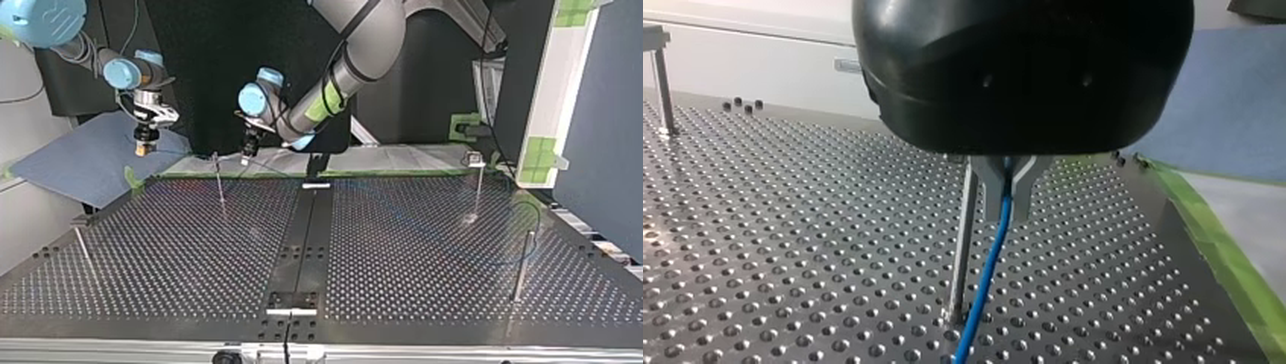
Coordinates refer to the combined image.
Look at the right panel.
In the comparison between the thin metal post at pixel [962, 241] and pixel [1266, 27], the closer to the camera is the thin metal post at pixel [962, 241].
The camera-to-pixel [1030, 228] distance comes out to 16 inches.
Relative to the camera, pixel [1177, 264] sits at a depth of 15 inches.
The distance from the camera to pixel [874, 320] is 11 inches.
